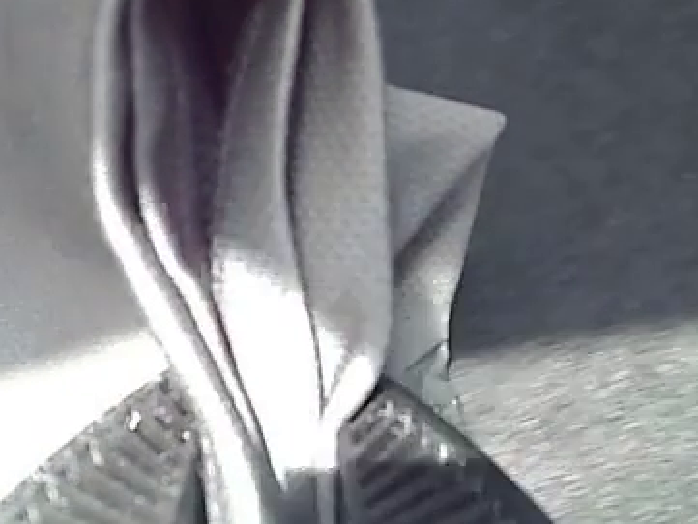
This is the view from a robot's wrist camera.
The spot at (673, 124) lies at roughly 18.7 centimetres from the camera.
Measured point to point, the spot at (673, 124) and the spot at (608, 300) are 3.9 centimetres apart.
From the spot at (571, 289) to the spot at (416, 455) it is 9.4 centimetres.
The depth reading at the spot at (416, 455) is 10.2 centimetres.
